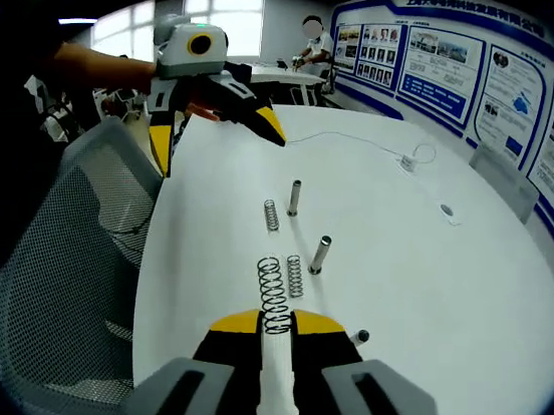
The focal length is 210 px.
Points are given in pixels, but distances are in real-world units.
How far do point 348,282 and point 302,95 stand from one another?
2.25 metres

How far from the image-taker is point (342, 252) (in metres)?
0.28

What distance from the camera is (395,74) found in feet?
7.08

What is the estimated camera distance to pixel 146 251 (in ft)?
0.81

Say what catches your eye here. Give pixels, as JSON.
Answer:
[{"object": "mesh chair", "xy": [65, 266]}]

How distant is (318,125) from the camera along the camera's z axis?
652 mm

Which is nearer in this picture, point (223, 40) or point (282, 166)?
point (223, 40)

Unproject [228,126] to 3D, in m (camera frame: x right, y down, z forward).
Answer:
(-0.145, -0.242, 0.589)

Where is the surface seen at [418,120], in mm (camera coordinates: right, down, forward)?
(1739, -1087, 2036)

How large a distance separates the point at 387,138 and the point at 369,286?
616 millimetres

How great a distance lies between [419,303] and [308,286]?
15.8 cm

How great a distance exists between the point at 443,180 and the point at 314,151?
1.342ft

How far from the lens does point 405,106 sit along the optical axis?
2.17 metres

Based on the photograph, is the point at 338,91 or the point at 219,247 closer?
the point at 219,247

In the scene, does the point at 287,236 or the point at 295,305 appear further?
the point at 287,236

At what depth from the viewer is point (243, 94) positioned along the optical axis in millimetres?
209

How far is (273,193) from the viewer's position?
1.176 feet

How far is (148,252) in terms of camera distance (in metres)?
0.25
